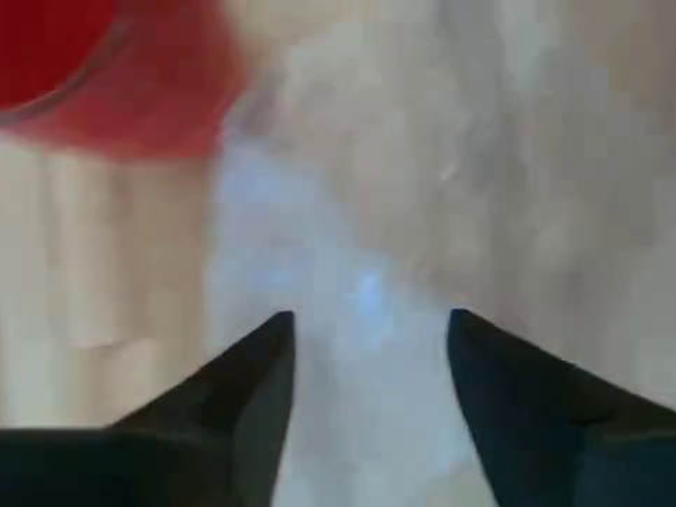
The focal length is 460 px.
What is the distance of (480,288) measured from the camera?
19.4 centimetres

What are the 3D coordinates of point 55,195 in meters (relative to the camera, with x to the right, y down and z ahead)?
(-0.142, -0.029, 0.227)

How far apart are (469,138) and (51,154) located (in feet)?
0.671

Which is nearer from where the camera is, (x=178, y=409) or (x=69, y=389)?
(x=178, y=409)

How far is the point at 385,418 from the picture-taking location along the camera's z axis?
0.196 meters

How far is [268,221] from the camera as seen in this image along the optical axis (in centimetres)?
20.8

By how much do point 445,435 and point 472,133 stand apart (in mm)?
130

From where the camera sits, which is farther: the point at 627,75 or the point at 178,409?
the point at 627,75

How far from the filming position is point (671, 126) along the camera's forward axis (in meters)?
0.184

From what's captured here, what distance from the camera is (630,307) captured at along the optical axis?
0.609 feet

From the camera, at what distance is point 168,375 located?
212mm

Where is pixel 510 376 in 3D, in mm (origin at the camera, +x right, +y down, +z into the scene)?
(29, 21, 76)

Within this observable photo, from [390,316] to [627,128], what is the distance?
0.125 meters

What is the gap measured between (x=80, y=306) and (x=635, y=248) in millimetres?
252

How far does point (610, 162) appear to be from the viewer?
18.8cm

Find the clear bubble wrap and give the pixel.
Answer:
(478, 185)

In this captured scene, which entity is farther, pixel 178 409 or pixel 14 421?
pixel 14 421

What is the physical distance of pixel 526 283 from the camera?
0.192 metres
